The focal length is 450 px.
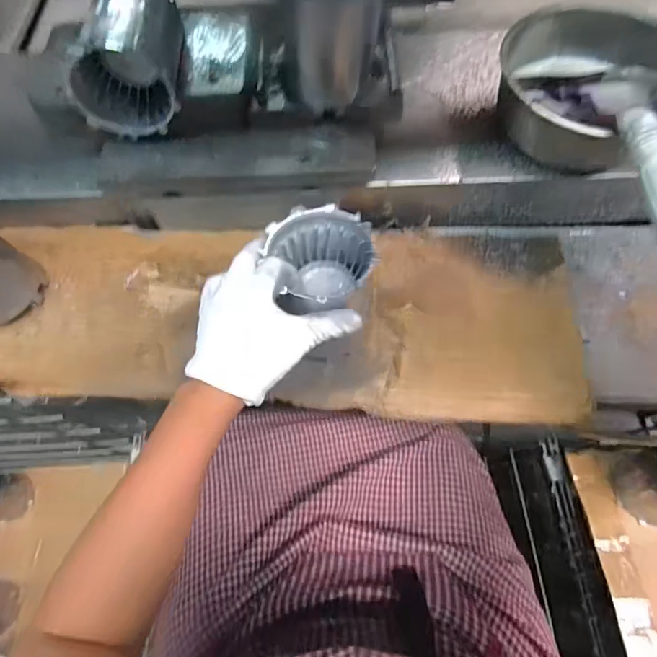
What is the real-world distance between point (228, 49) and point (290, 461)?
49.1 centimetres

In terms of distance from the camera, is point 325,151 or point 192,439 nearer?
point 192,439

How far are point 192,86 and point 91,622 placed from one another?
1.461ft

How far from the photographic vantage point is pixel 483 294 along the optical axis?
491 mm

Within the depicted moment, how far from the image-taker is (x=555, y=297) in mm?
482

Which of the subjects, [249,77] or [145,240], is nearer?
[249,77]

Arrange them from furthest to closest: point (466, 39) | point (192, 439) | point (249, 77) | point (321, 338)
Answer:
point (466, 39) → point (249, 77) → point (321, 338) → point (192, 439)

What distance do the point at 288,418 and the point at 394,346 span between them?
0.781ft

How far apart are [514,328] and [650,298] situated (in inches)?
5.69

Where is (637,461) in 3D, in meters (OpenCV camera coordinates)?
(0.410, 0.176, 0.631)

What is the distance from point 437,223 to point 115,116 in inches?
14.55

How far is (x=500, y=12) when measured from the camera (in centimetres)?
72.1

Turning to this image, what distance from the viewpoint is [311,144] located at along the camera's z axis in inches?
17.86

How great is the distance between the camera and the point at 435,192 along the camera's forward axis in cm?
51.2

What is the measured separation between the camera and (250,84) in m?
0.44

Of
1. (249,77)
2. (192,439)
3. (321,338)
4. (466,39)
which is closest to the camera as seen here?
(192,439)

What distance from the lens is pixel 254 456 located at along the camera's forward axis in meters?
0.59

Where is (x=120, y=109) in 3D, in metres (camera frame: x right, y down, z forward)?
(-0.207, -0.218, 0.432)

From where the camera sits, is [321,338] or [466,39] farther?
[466,39]

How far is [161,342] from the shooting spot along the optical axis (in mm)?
465

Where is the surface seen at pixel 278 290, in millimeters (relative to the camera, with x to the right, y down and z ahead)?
(-39, -30, 348)

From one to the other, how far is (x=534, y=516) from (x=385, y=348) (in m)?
0.51

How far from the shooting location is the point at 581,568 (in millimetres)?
661
